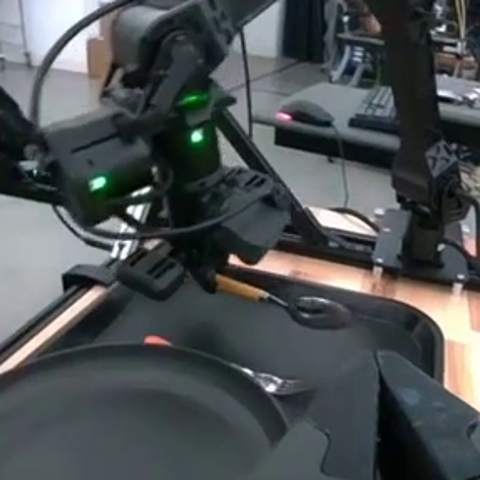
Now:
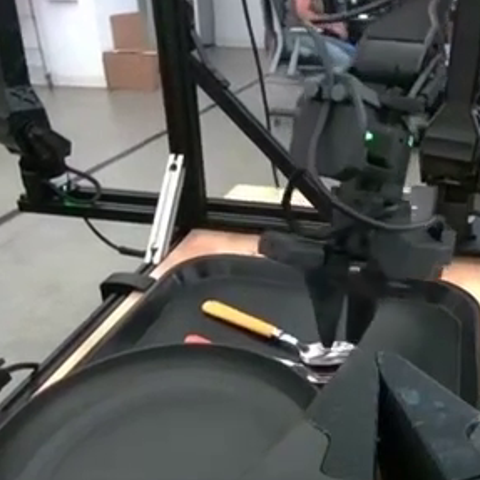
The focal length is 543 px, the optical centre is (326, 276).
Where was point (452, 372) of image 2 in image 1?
hidden
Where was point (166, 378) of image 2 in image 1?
[122, 377]
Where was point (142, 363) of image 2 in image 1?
[99, 360]
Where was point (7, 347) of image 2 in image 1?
out of view
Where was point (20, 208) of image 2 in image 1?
out of view
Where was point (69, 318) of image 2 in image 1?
[22, 304]
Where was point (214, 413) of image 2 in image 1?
[168, 417]
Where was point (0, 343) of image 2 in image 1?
out of view
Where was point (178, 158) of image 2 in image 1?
hidden
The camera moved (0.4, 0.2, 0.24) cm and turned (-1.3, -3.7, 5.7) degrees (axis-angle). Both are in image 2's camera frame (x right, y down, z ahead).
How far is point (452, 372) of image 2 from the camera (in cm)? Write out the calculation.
In image 1: hidden, so can't triangulate
Depth ~ 50.3 cm
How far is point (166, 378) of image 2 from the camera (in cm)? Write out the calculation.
In image 1: (122, 377)
Lens distortion: small
Corrected for the turn = (122, 377) rotated by (1.3, 3.7, -5.7) degrees = (172, 380)
Parallax in x = 172 - 166 = 6 px, too small to triangulate
Depth ~ 45.7 cm
